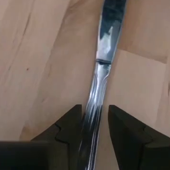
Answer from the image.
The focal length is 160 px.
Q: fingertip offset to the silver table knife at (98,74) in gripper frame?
1 millimeter right; 22 millimeters up; 16 millimeters forward
